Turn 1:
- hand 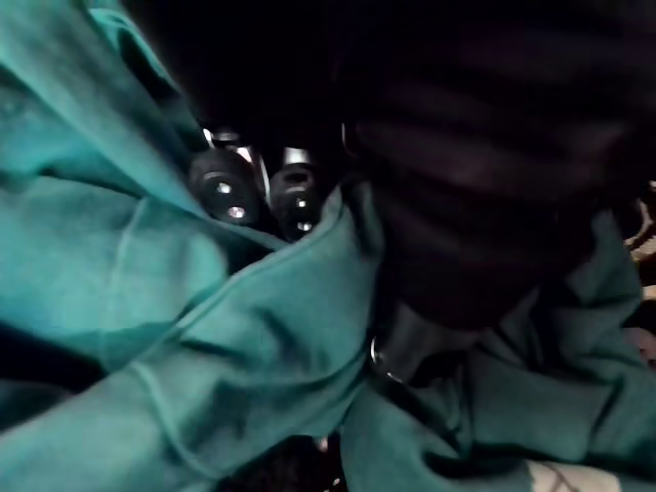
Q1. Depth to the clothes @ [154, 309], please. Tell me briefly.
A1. About 0.069 m from the camera.

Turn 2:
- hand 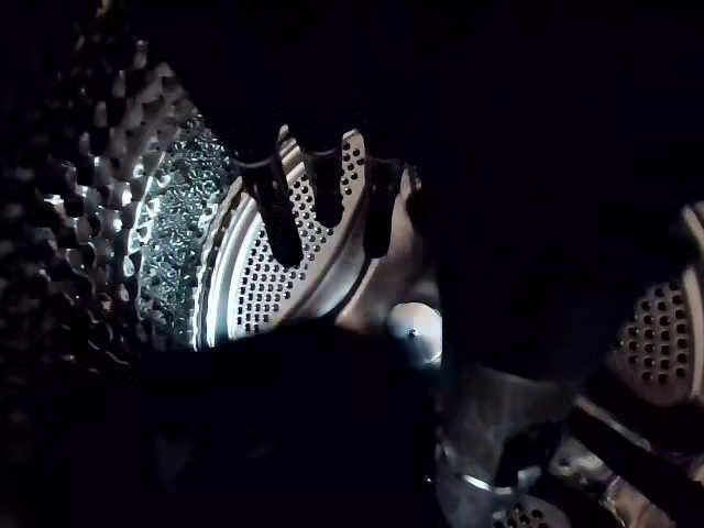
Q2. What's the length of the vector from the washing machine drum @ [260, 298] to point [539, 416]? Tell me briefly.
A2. Looks like 0.393 m.

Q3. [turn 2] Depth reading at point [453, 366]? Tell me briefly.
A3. Maybe 0.073 m.

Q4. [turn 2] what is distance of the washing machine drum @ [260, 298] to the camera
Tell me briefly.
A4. It's roughly 0.426 m from the lens.

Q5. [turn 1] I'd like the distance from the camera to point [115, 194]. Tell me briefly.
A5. I'd estimate 0.076 m.

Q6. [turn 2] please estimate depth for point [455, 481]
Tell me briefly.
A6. I'd estimate 0.088 m.

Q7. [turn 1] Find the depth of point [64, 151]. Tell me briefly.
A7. It's roughly 0.075 m from the lens.

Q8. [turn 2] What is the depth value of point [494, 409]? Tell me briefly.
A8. Depth: 0.072 m.

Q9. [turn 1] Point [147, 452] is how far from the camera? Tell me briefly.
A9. Point [147, 452] sits about 0.061 m away.

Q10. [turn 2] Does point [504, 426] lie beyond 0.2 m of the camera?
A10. no

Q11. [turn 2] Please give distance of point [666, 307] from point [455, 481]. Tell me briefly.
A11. Estimated: 0.295 m.

